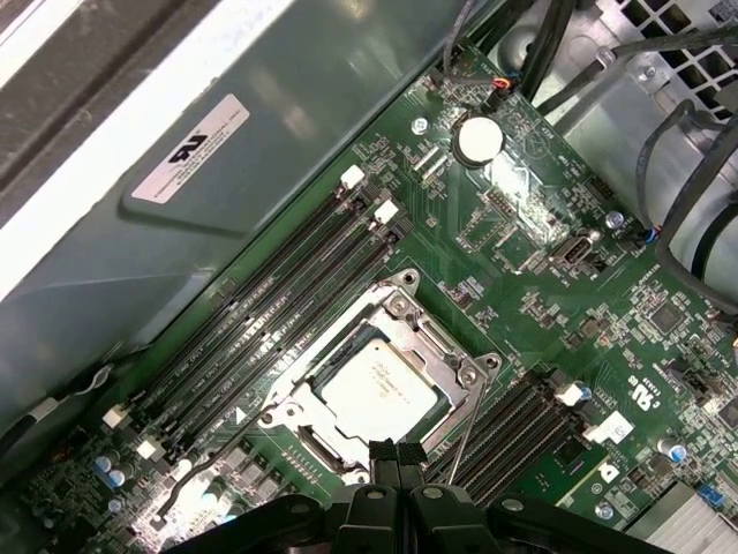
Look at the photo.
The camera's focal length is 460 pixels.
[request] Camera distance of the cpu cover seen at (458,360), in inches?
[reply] around 8.3 in
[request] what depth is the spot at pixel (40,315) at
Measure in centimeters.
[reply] around 10.9 cm
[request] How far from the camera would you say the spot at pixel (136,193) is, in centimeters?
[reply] around 9.5 cm
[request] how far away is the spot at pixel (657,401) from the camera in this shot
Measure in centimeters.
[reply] around 21.8 cm
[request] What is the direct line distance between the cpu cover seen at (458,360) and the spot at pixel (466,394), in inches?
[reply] around 0.6 in
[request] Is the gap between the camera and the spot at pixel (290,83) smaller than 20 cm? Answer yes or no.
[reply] yes
